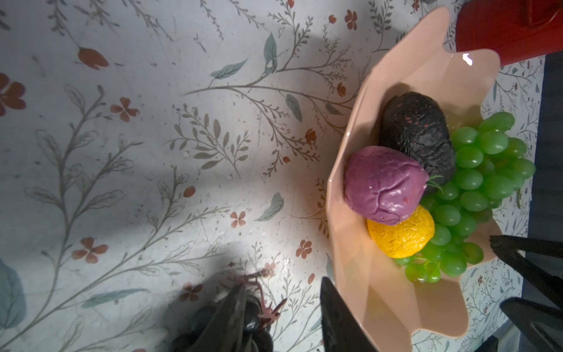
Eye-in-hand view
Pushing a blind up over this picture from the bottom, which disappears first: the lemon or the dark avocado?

The lemon

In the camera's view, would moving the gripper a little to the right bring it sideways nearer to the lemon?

Yes

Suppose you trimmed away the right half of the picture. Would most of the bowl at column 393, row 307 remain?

No

